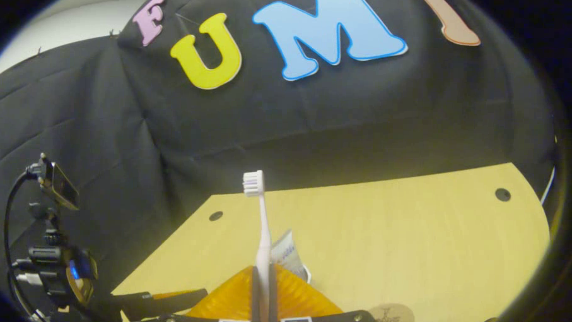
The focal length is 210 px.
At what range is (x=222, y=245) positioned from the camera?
46.4 cm

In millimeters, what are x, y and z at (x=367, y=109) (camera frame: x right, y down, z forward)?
(213, -154, 487)

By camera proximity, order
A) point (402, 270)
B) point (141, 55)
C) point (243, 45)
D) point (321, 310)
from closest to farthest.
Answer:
1. point (321, 310)
2. point (402, 270)
3. point (243, 45)
4. point (141, 55)

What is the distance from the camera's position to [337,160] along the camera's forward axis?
1.941ft

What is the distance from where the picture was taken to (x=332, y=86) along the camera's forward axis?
1.659 ft

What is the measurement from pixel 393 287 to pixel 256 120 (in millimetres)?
629

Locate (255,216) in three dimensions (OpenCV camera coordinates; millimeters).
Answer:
(-88, 181, 567)

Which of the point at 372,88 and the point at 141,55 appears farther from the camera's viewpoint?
the point at 141,55

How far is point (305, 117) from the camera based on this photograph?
1.913 ft

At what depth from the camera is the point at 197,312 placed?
6.4cm

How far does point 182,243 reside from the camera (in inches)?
20.23

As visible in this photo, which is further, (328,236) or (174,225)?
(174,225)

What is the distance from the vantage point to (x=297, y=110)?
1.919ft

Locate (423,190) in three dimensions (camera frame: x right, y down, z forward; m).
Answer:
(0.352, 0.073, 0.425)

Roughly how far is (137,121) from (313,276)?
1.094 m

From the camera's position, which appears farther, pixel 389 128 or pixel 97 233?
pixel 97 233

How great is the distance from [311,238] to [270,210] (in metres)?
0.193

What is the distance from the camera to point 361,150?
1.787 ft

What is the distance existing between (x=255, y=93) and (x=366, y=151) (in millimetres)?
390

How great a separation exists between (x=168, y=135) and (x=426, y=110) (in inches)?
39.86

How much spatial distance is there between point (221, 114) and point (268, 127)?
199 millimetres

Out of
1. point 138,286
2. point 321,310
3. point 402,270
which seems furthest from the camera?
point 138,286

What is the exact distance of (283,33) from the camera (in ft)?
1.601
